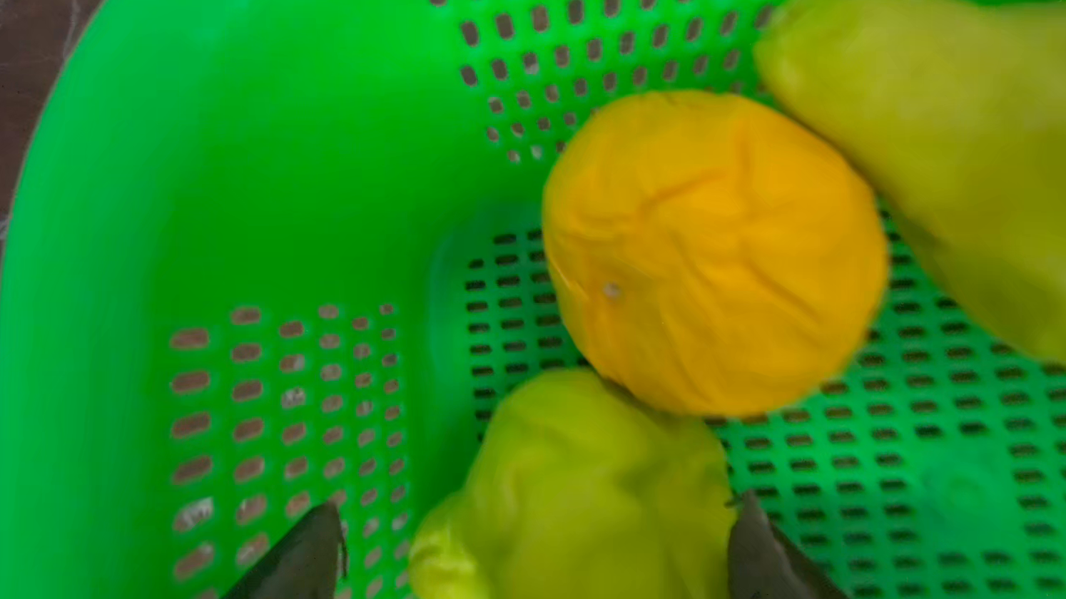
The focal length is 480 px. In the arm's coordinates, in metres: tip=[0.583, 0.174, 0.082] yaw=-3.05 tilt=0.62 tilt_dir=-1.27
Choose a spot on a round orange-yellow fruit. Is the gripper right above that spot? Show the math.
Round orange-yellow fruit: pixel (712, 254)
Going straight down, the gripper lands at: (531, 528)
Offset right in the image ≈ 0.035 m
Offset up in the image ≈ 0.049 m
Image right, in the arm's axes = (cos(yaw), sin(yaw)) = (cos(-3.05), sin(-3.05)) = (-0.996, -0.091)
Image up, in the arm's axes = (-sin(yaw), cos(yaw)) = (0.091, -0.996)
Move = offset right × image right + offset up × image up = 0.035 × (-0.996, -0.091) + 0.049 × (0.091, -0.996) = (-0.030, -0.052) m
Goal = tip + move = (0.583, 0.174) + (-0.030, -0.052) = (0.553, 0.122) m
Length of the move = √((-0.030)² + (-0.052)²) = 0.060 m
Lined up (within 0.02 m)? 0.060 ≥ 0.02, so no
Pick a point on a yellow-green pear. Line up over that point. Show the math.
Yellow-green pear: pixel (589, 527)
Going straight down, the gripper lands at: (531, 528)
Offset right in the image ≈ 0.011 m
Offset up in the image ≈ 0.004 m
Image right, in the arm's axes = (cos(yaw), sin(yaw)) = (cos(-3.05), sin(-3.05)) = (-0.996, -0.091)
Image up, in the arm's axes = (-sin(yaw), cos(yaw)) = (0.091, -0.996)
Move = offset right × image right + offset up × image up = 0.011 × (-0.996, -0.091) + 0.004 × (0.091, -0.996) = (-0.011, -0.005) m
Goal = tip + move = (0.583, 0.174) + (-0.011, -0.005) = (0.572, 0.169) m
Length of the move = √((-0.011)² + (-0.005)²) = 0.012 m
Lined up already (within 0.02 m)? 0.012 < 0.02, so yes
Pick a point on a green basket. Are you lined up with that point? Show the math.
Green basket: pixel (215, 135)
Going straight down, the gripper lands at: (531, 528)
Offset right in the image ≈ -0.055 m
Offset up in the image ≈ 0.069 m
Image right, in the arm's axes = (cos(yaw), sin(yaw)) = (cos(-3.05), sin(-3.05)) = (-0.996, -0.091)
Image up, in the arm's axes = (-sin(yaw), cos(yaw)) = (0.091, -0.996)
Move = offset right × image right + offset up × image up = -0.055 × (-0.996, -0.091) + 0.069 × (0.091, -0.996) = (0.061, -0.064) m
Goal = tip + move = (0.583, 0.174) + (0.061, -0.064) = (0.644, 0.110) m
Length of the move = √(0.061² + (-0.064)²) = 0.088 m
Lined up (within 0.02 m)? 0.088 ≥ 0.02, so no
